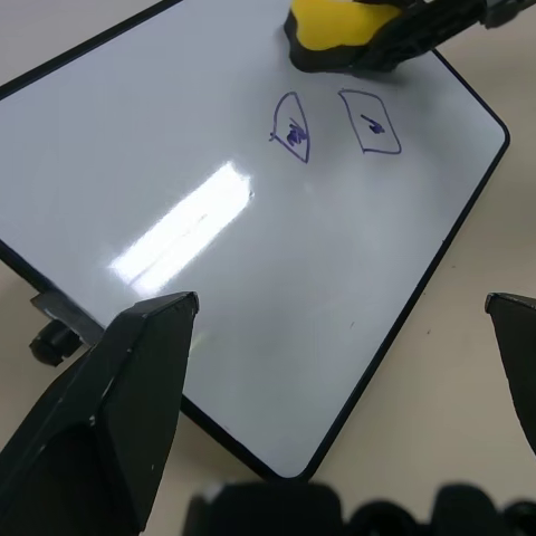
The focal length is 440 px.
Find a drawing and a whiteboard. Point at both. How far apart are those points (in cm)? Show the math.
Drawing: at (376, 134), depth ≈ 25.4 cm
Whiteboard: at (172, 162), depth ≈ 19.3 cm
Difference in the image plane ≈ 10.4 cm
Depth difference = 25.4 − 19.3 = 6.1 cm
Distance = √(difference in the image plane² + depth difference²) = √(10.4² + 6.1²) = 12.1 cm
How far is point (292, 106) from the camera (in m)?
0.23
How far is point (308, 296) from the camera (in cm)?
20.5
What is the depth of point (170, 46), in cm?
20.9
